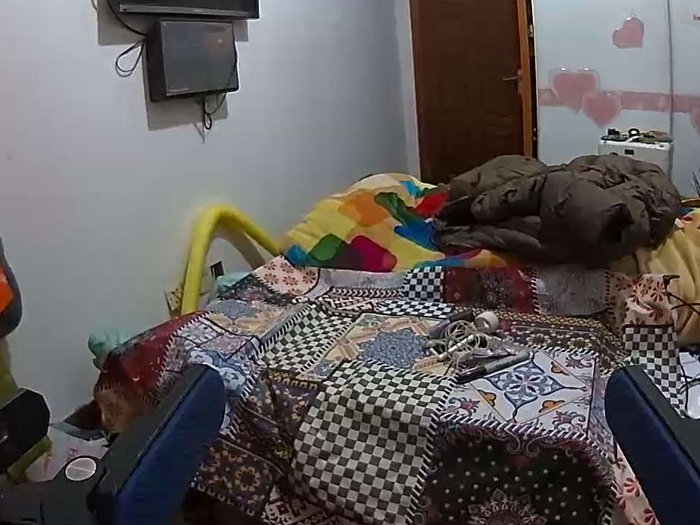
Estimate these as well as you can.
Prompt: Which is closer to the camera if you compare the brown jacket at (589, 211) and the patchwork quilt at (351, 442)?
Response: patchwork quilt

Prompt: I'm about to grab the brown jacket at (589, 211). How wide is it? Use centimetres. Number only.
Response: 19.8

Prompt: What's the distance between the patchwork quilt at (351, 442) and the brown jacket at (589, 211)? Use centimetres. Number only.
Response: 57.0

